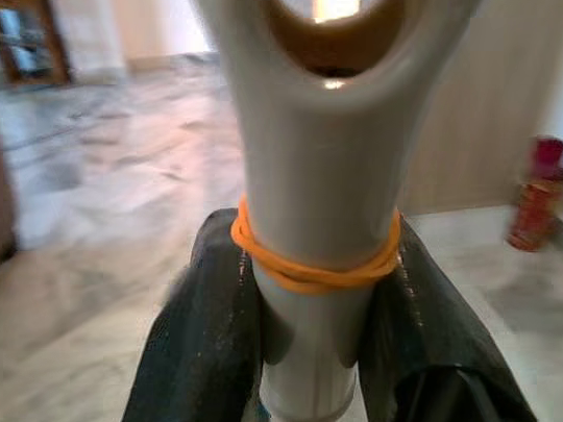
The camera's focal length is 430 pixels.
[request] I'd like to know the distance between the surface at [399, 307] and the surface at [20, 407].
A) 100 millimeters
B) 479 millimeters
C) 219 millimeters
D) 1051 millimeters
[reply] D) 1051 millimeters
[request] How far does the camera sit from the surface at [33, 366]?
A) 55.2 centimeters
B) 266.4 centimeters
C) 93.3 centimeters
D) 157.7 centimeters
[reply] C) 93.3 centimeters
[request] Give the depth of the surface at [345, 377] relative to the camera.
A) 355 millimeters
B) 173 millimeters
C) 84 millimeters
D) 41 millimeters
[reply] C) 84 millimeters
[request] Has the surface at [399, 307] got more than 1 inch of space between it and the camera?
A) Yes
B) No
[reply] A) Yes
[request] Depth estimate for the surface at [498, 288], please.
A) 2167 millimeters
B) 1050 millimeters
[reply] B) 1050 millimeters
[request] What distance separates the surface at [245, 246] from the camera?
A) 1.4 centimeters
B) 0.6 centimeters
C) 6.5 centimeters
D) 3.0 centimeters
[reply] C) 6.5 centimeters
